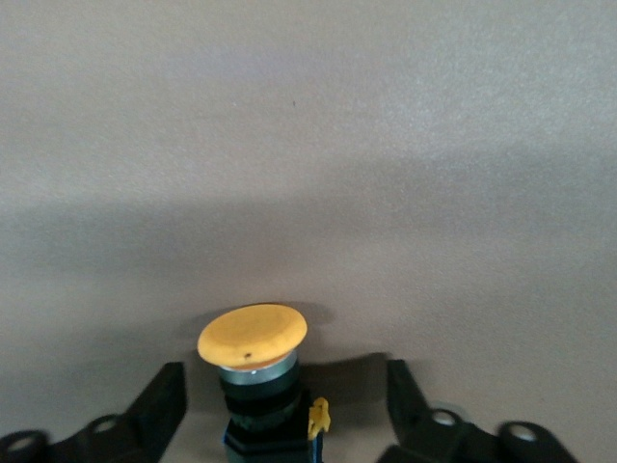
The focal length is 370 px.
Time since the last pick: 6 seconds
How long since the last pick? 6 seconds
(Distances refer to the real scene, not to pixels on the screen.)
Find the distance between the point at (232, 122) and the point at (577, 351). 7 inches
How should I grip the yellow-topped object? Close the jaws gently around its dark body, without pressing on the top.
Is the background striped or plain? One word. Plain
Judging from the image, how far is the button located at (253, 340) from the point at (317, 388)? 2 inches
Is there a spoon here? No, there isn't.
